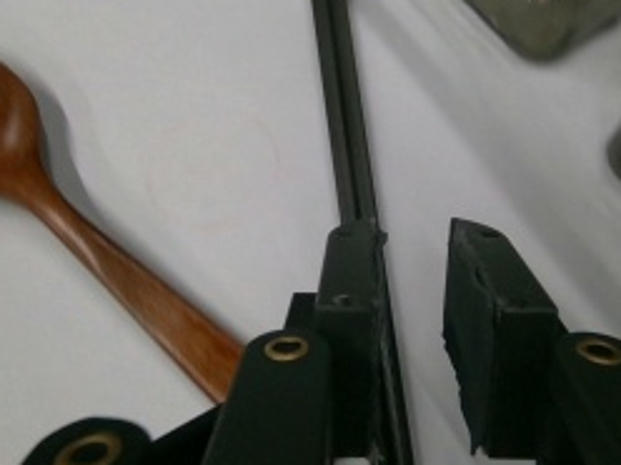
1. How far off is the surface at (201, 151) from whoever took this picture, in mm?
About 166 millimeters
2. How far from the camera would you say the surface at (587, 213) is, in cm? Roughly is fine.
About 14 centimeters
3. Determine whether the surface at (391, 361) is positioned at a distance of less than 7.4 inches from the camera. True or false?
True
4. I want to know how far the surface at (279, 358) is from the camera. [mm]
About 67 millimeters
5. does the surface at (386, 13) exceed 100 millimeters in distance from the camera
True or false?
True
